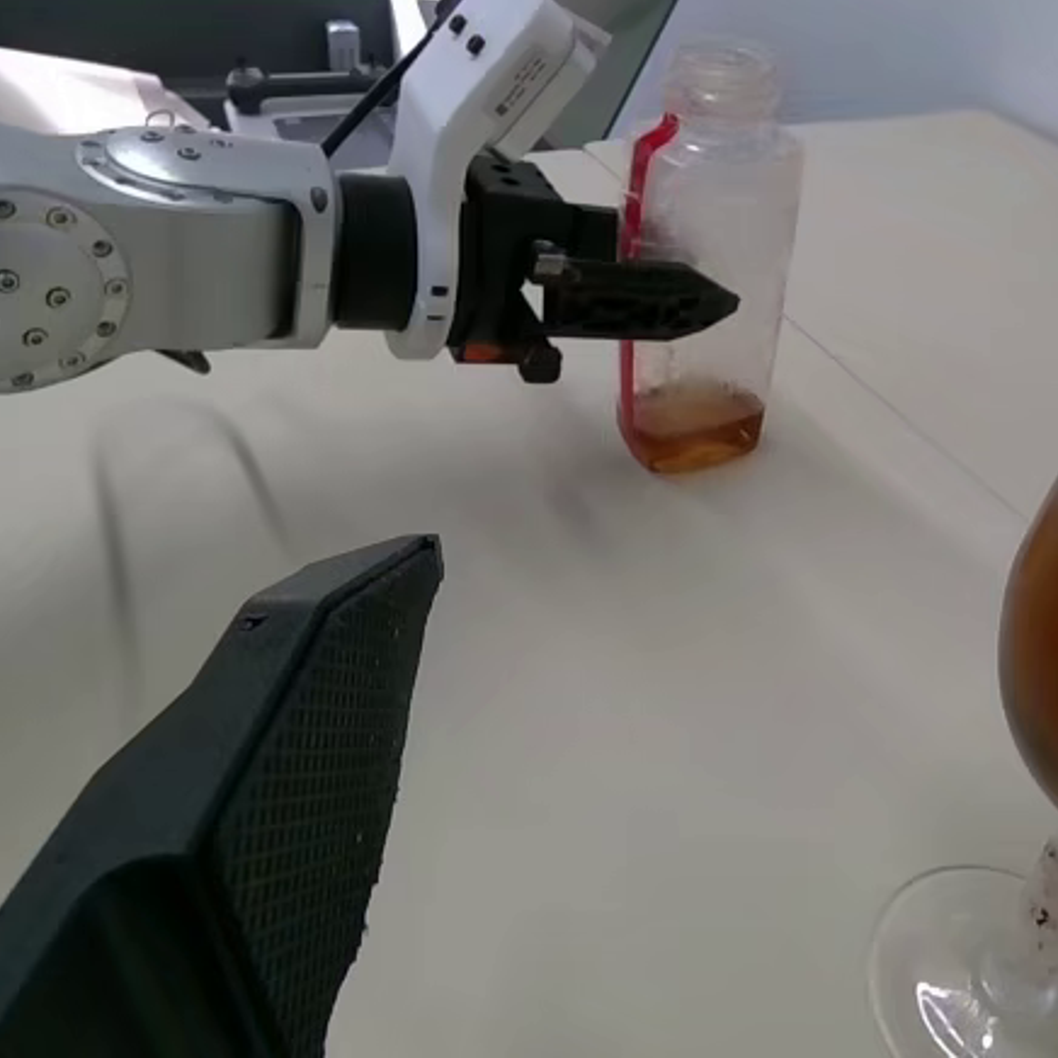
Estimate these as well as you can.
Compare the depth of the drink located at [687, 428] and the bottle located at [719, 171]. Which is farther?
drink

